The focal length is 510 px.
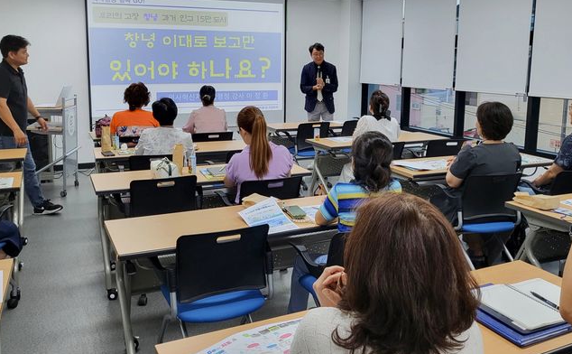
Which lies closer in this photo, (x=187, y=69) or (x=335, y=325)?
(x=335, y=325)

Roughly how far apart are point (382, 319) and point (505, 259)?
11.6 feet

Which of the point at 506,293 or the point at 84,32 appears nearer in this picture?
the point at 506,293

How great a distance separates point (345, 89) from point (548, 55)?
3979 mm

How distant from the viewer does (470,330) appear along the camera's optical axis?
45.8 inches

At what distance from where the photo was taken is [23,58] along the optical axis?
4998 mm

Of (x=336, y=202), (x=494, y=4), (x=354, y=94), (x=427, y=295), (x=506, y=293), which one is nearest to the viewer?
(x=427, y=295)

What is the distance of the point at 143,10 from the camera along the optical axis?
7.85m

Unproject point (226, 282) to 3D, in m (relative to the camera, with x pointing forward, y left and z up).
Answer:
(2.42, 0.28, -0.50)

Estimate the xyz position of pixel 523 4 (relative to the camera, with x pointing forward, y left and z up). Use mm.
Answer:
(6037, -2836, 2061)

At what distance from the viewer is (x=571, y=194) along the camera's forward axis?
3468 mm

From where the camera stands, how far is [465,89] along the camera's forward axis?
6.99m

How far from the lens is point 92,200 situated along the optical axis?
20.5 ft

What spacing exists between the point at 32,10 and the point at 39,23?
0.62 ft

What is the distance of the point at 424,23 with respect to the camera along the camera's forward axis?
7.68 metres

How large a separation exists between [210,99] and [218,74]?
2723 millimetres

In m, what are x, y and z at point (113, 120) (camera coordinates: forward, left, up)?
(5.06, 1.71, 0.56)

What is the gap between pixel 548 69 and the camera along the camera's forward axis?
19.0 feet

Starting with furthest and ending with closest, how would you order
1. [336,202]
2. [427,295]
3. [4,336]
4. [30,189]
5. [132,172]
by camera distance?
[30,189] → [132,172] → [4,336] → [336,202] → [427,295]

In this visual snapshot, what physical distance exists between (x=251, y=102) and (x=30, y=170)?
4.40m

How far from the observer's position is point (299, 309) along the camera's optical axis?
2.74 metres

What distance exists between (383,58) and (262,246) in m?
6.85

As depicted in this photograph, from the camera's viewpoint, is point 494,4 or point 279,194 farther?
point 494,4
